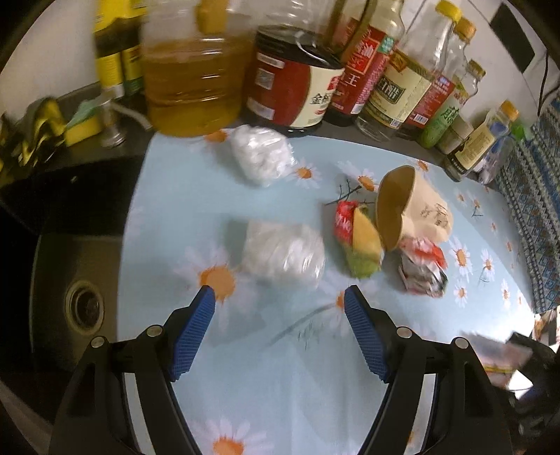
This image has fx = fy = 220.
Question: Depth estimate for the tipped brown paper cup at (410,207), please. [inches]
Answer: 6.5 inches

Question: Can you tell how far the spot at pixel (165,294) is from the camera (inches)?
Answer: 5.5 inches

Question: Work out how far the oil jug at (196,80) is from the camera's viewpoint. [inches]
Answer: 5.9 inches

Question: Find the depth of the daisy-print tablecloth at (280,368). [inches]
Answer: 5.3 inches

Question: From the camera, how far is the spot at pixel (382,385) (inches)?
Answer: 5.5 inches

